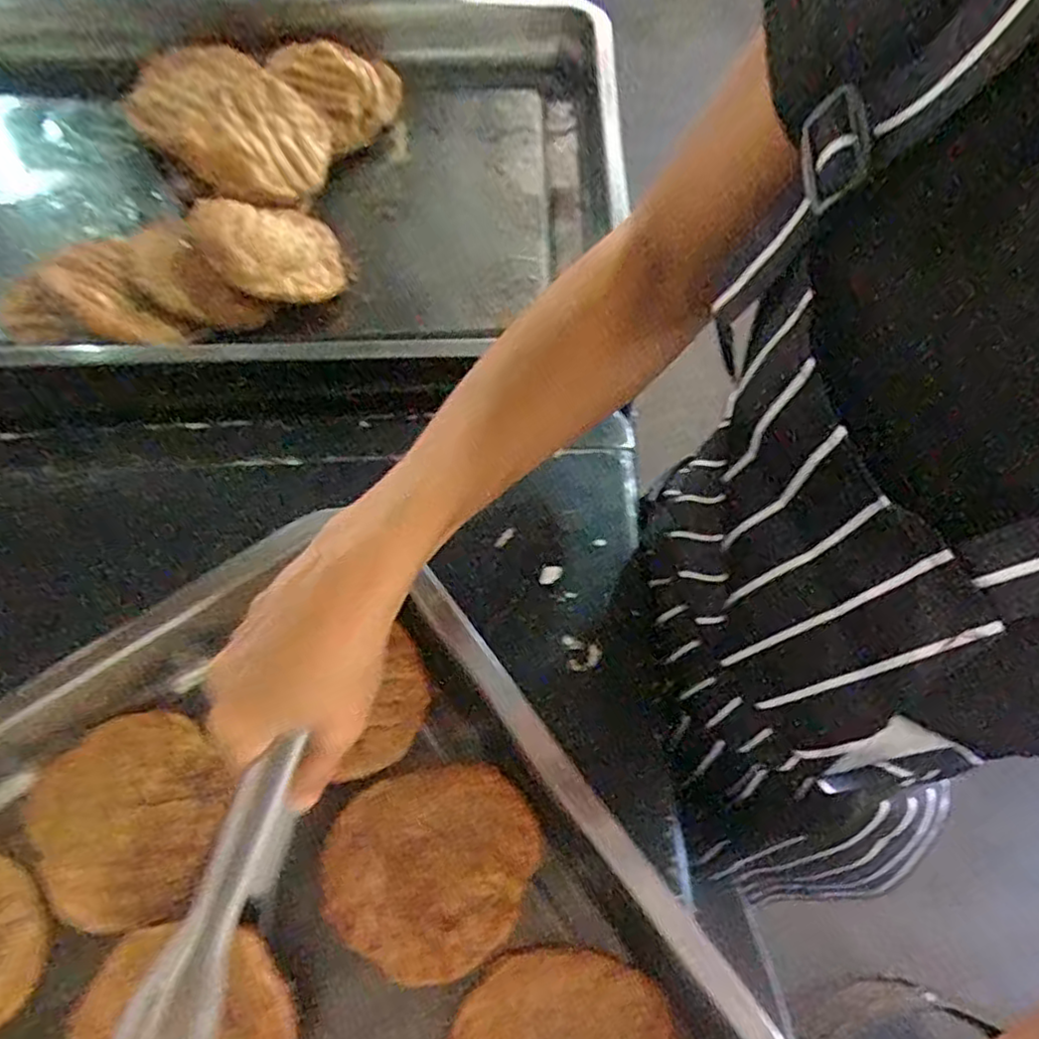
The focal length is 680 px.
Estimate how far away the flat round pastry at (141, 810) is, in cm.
35.7
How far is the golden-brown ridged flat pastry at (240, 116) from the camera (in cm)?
53.7
